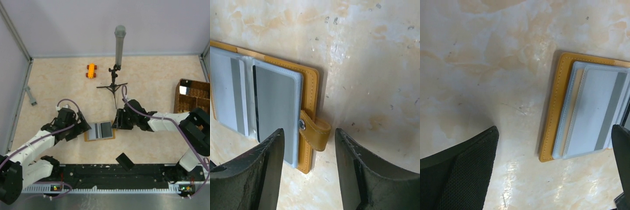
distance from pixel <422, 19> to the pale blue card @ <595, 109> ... 14.3 cm
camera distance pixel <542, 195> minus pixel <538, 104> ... 5.1 cm
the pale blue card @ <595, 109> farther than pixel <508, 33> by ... 3.8 cm
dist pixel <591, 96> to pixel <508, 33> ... 8.7 cm
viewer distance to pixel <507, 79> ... 14.4 cm
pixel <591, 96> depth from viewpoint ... 16.3 cm
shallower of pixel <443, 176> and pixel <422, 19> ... Pixel <443, 176>
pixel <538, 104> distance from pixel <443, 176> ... 9.5 cm
